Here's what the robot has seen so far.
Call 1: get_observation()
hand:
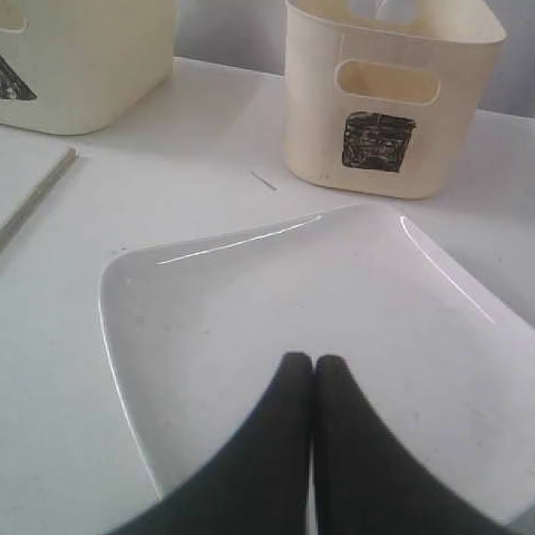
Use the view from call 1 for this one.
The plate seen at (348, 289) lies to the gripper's right.
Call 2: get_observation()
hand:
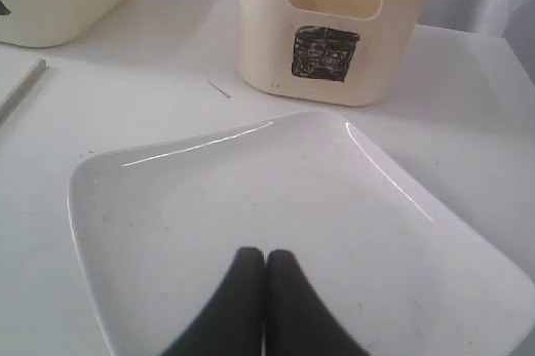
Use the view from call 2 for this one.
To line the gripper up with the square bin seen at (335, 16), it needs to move 0.056 metres right.
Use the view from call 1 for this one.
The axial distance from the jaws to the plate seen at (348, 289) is 0.244 metres.
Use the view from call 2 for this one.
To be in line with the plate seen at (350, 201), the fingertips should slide 0.064 metres right.
